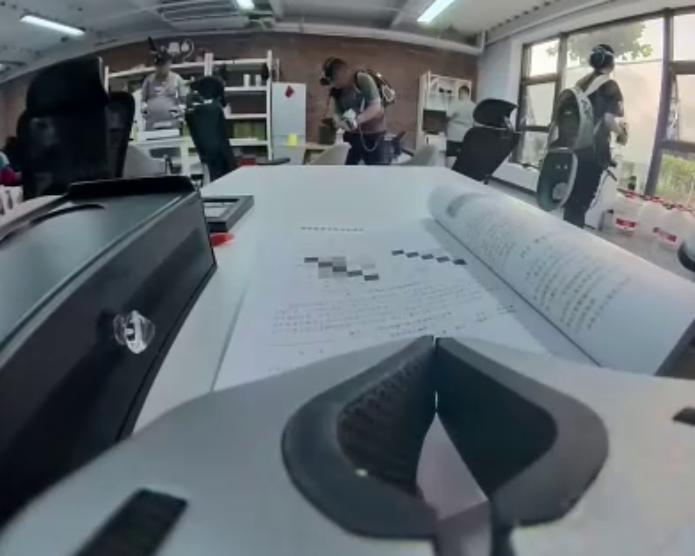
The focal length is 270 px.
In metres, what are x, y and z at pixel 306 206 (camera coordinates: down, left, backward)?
(-0.096, 0.059, -0.374)

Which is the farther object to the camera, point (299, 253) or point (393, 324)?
point (299, 253)

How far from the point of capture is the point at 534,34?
224.2 centimetres

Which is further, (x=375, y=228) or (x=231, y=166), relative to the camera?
(x=231, y=166)

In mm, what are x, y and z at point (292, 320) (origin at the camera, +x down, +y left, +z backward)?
(25, 32, -167)

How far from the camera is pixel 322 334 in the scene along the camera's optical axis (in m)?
0.155

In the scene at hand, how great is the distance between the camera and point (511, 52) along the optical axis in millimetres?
2732

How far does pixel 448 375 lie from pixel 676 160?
3464 millimetres

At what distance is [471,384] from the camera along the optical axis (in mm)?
84

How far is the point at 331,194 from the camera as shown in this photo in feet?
1.429

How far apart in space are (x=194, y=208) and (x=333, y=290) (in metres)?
0.120

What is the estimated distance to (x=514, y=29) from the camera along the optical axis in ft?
7.846

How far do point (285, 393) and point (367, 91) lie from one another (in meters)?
2.262

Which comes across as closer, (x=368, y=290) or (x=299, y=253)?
(x=368, y=290)

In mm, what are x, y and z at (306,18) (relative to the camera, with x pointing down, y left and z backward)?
(-3985, 974, -3147)

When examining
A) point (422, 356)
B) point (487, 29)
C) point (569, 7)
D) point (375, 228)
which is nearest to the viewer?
point (422, 356)

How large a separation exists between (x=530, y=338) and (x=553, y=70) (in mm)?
4712

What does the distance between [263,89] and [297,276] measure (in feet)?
14.021

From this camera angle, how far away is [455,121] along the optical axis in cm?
358.0

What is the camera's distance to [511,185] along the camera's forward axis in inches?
137.04

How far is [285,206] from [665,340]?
0.406m

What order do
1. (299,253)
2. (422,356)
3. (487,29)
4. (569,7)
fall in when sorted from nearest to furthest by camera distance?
(422,356)
(299,253)
(569,7)
(487,29)

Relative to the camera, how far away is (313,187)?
0.479m
